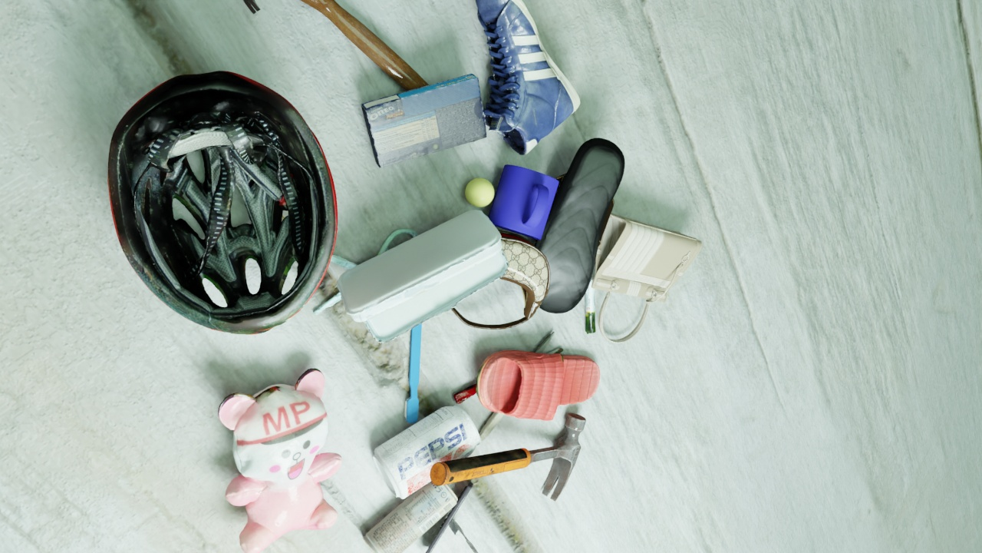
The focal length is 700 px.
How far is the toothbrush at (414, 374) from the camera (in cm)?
98.1
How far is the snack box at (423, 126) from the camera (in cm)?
88.9
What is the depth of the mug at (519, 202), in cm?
96.1
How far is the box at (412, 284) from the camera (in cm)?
89.8
